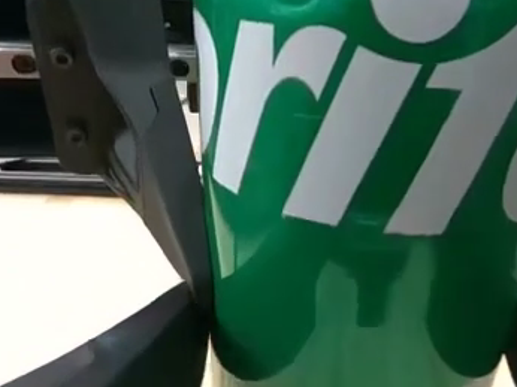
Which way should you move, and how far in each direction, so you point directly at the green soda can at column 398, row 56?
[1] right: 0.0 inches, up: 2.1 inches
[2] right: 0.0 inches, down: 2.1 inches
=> [1]
